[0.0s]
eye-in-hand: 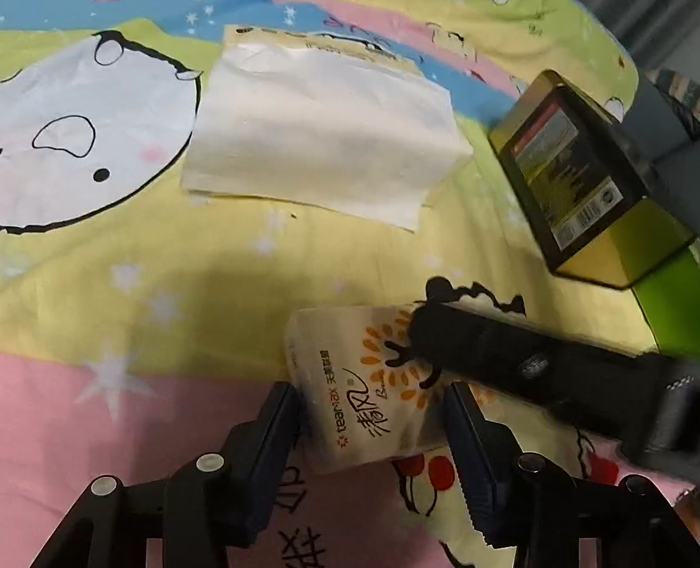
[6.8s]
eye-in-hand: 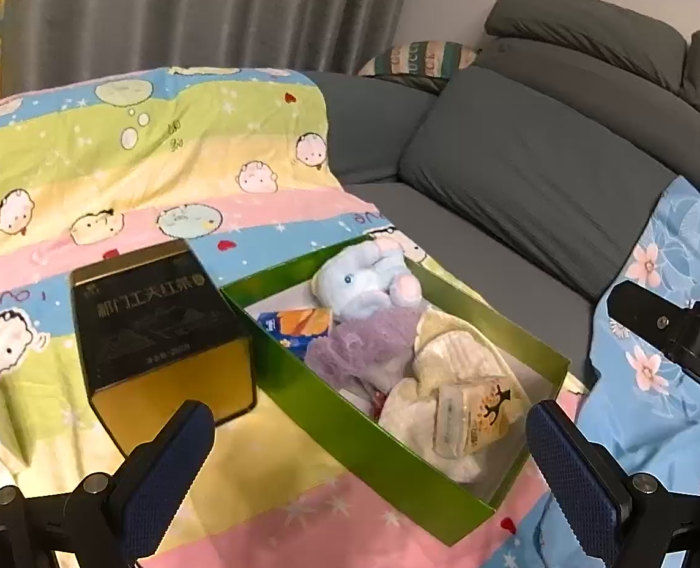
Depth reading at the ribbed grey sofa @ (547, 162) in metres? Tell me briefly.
0.656 m.
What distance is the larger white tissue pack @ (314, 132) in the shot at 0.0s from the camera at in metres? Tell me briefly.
Roughly 0.138 m.
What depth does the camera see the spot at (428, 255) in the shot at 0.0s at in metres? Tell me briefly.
About 0.188 m.
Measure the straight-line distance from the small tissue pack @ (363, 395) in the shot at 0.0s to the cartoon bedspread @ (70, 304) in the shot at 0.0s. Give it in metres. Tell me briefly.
Estimated: 0.108 m.
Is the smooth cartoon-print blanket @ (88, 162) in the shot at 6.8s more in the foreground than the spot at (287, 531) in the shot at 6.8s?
No.
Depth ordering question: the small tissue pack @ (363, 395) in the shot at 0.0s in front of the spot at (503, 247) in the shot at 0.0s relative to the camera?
Yes.
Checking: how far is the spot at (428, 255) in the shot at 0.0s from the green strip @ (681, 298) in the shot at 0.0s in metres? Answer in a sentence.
They're about 0.251 m apart.
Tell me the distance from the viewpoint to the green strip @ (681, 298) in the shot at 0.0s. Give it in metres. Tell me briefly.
Close to 0.232 m.
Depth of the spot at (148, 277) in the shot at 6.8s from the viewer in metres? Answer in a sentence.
It's 0.274 m away.
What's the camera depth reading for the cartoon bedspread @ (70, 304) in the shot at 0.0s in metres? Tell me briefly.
Roughly 0.108 m from the viewpoint.
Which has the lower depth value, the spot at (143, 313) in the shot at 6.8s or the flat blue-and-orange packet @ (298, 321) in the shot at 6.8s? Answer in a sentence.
The spot at (143, 313) in the shot at 6.8s sits closer.
